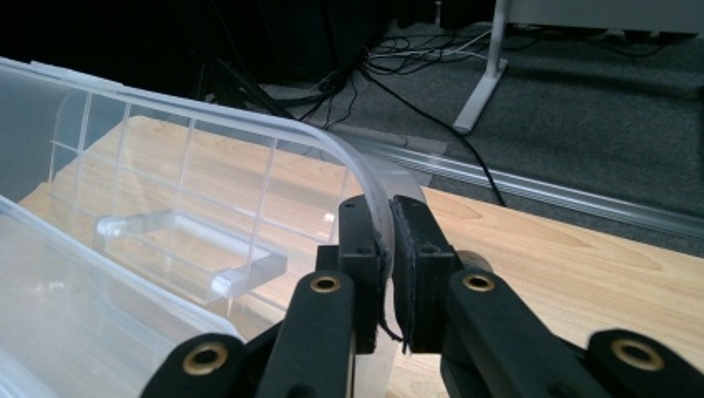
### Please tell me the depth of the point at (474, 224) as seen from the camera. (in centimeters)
34.3 centimeters

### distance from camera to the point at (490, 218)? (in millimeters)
345 millimeters

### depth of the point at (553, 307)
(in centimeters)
28.4 centimeters

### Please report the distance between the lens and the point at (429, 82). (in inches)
63.5 inches

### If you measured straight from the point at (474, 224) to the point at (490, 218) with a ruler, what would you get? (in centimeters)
1.8 centimeters

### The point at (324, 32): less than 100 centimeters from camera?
No

